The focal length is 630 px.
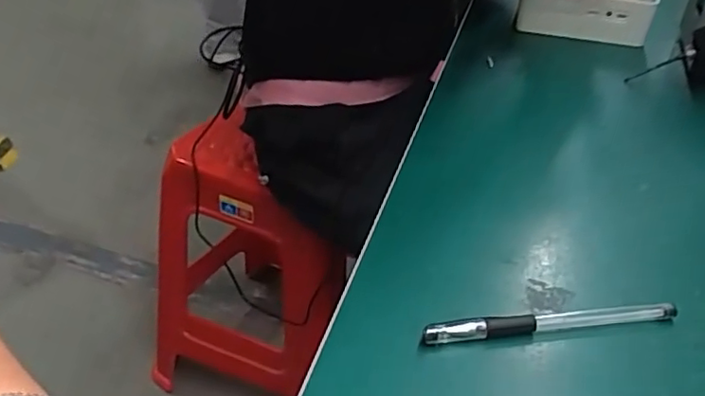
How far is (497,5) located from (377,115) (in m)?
0.20

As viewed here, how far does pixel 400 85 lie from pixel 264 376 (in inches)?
21.46

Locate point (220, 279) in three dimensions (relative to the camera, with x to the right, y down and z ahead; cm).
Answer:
(-28.3, 17.3, 134.0)

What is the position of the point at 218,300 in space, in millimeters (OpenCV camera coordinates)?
(-283, 217, 1320)

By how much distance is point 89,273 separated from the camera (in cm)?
139.2

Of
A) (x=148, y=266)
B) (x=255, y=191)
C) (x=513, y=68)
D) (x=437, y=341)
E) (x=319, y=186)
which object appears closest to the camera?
(x=437, y=341)

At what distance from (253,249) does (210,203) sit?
0.42 m

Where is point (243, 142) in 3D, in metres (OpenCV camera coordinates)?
(-0.166, -0.084, 0.950)

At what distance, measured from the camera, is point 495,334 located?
13.44 inches

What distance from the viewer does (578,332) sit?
1.144 ft

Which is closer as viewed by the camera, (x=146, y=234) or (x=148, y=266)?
(x=148, y=266)

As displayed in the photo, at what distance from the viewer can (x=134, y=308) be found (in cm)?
137.1

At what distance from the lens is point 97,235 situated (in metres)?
1.69

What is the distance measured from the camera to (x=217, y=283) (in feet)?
4.40

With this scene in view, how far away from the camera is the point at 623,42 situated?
2.250 feet

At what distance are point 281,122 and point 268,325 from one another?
2.084 feet

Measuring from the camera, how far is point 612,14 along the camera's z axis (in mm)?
675

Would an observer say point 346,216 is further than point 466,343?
Yes

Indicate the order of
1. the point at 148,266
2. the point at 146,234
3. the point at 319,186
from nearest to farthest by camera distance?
the point at 319,186 → the point at 148,266 → the point at 146,234

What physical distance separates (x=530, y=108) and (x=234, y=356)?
0.67 meters

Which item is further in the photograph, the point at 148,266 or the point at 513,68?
the point at 148,266

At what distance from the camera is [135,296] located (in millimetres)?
1377

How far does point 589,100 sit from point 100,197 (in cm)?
145.1
